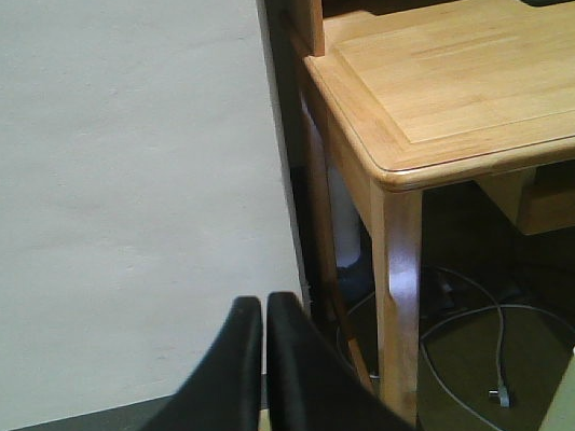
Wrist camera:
Between point (x=8, y=333) and point (x=30, y=165), which is nearer the lens? Reply in plain English. -> Point (x=30, y=165) is in front.
Depth check: is point (x=159, y=182) in front of point (x=337, y=414) from the camera's point of view? -> no
How far is point (x=159, y=275) from point (x=545, y=65)? Roughly is fine. Reply in plain English. -> 62 centimetres or so.
Checking: how far is point (x=120, y=174) from my camera right now? Roughly is fine. Reply in plain English. -> I'd say 76 centimetres.
Please compute the straight-line distance between point (x=8, y=333) and point (x=30, y=165). Roughly is fine. Reply in plain English. -> I'd say 33 centimetres.
